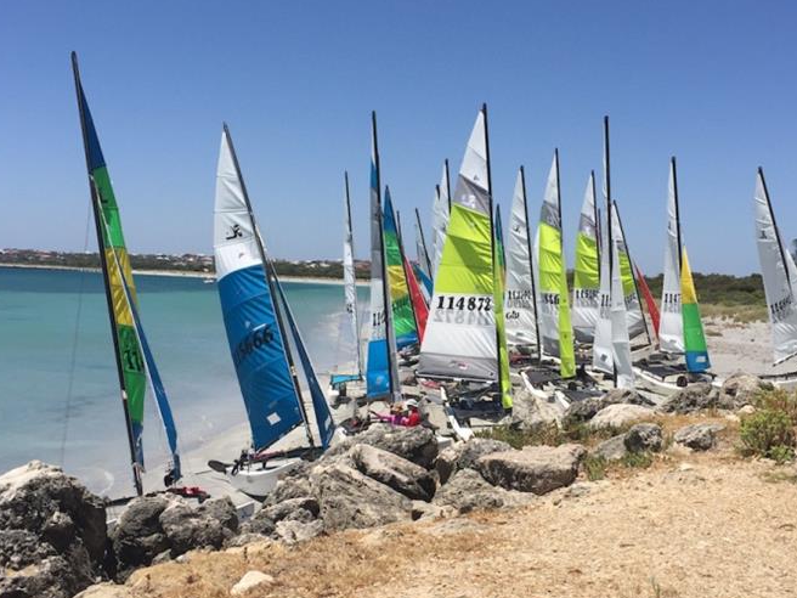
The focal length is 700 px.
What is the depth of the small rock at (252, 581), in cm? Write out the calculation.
Opposite edges: (230, 593), (273, 578)
Real span: about 36.8 cm
Apparent span = sqrt((273 - 230)^2 + (593 - 578)^2) = 46 px
Depth = focal length * real span / apparent span = 700 * 36.8 / 46 = 560.0 cm
